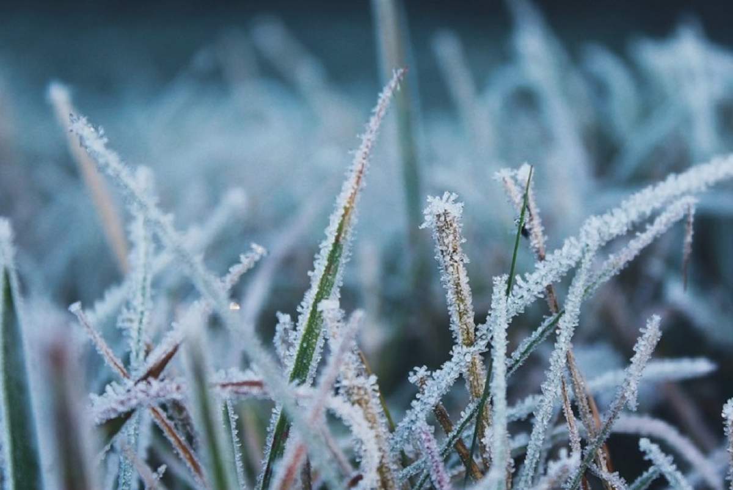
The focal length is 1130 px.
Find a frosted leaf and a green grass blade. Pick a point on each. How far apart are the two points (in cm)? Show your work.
Frosted leaf: pixel (202, 273), depth: about 14.4 cm
Green grass blade: pixel (509, 290), depth: about 15.9 cm
Difference across the image: about 4.1 cm
Depth difference = 15.9 - 14.4 = 1.5 cm
Distance = sqrt(difference across the image^2 + depth difference^2) = sqrt(4.1^2 + 1.5^2) = 4.4 cm
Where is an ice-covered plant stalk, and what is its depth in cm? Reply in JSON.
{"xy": [328, 274], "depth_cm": 15.8}
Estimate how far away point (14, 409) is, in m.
0.139
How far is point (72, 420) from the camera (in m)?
0.123
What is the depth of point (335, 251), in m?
0.159
